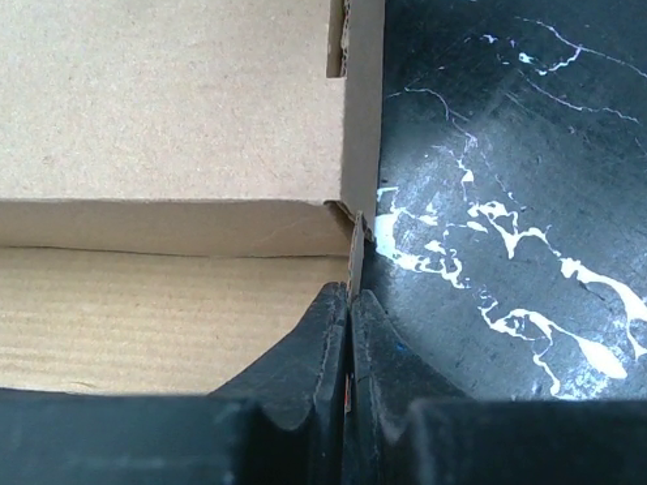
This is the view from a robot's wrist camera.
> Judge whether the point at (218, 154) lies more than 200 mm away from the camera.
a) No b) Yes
a
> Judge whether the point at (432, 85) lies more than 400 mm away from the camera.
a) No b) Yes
a
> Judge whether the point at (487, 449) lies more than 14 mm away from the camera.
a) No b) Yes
b
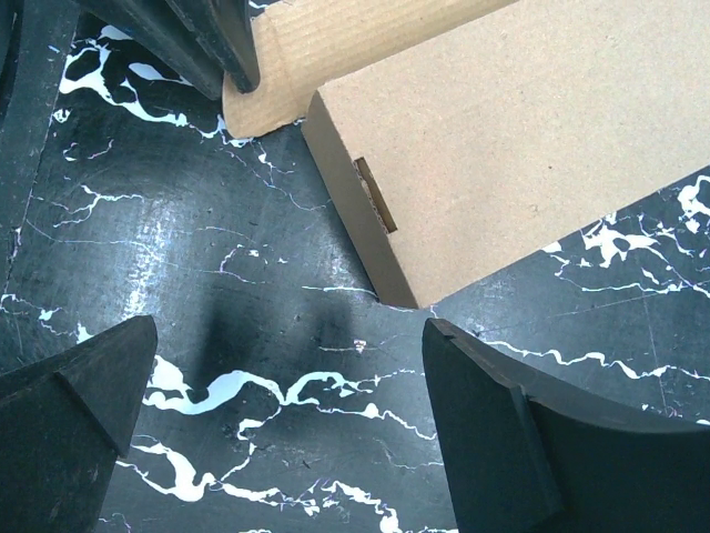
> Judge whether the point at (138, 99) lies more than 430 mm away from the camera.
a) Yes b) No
b
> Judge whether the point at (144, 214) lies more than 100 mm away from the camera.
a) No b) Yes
b
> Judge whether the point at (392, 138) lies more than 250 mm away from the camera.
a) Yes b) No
b
